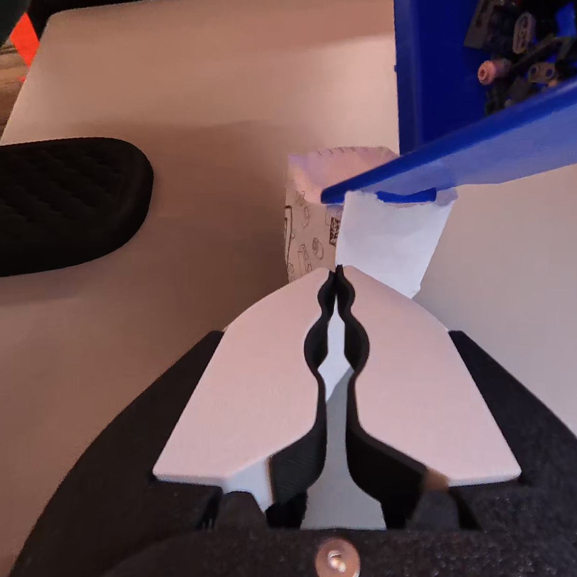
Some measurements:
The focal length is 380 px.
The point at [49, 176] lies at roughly 304 mm from the camera.
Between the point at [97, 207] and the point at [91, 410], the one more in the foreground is the point at [91, 410].
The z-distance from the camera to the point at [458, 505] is 56 mm.
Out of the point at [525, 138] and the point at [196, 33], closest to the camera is the point at [525, 138].
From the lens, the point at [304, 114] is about 356 mm away.
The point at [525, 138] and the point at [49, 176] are 317 mm apart.
